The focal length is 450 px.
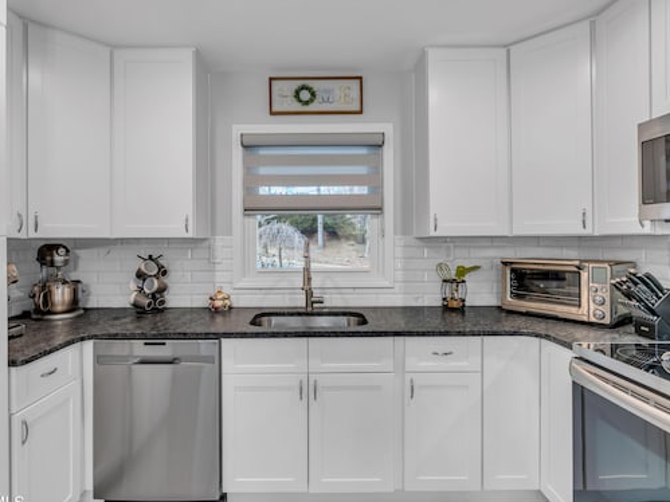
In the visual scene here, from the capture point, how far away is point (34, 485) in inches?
69.0

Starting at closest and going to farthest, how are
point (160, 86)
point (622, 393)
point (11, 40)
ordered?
1. point (622, 393)
2. point (11, 40)
3. point (160, 86)

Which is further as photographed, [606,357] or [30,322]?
[30,322]

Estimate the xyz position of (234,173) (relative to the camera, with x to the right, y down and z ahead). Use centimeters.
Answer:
(-63, -48, 280)

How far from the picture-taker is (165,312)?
265 centimetres

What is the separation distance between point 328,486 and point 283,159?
182cm

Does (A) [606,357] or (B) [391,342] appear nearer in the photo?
(A) [606,357]

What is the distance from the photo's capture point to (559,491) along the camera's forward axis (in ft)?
6.73

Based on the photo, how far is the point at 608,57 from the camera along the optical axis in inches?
82.3

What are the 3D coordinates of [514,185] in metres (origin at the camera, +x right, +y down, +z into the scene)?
(0.96, -0.35, 2.45)

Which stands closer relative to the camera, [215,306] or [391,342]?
[391,342]

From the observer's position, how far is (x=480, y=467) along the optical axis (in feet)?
7.21

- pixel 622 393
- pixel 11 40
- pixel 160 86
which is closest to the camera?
pixel 622 393

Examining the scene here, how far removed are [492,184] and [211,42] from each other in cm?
168

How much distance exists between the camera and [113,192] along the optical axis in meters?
2.40

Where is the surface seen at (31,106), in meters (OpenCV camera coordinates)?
(-1.46, -0.69, 2.11)

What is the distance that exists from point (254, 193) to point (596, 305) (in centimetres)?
193

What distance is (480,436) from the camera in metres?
2.19

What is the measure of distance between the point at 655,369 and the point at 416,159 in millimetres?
1650

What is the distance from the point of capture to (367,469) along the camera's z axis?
2186 mm

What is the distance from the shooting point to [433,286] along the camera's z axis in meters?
2.85

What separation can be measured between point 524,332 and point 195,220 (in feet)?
5.80

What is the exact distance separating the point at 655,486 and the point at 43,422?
2143mm
